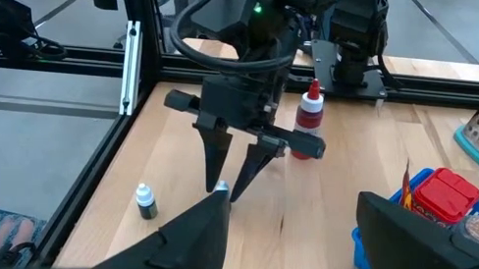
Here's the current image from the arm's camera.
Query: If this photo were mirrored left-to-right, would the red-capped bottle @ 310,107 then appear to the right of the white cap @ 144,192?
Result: no
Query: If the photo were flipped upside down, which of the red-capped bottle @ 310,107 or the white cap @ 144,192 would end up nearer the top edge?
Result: the white cap
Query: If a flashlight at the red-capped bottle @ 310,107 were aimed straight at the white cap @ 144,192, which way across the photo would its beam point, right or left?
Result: left
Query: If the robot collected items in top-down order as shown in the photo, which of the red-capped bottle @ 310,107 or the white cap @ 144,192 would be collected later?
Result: the white cap
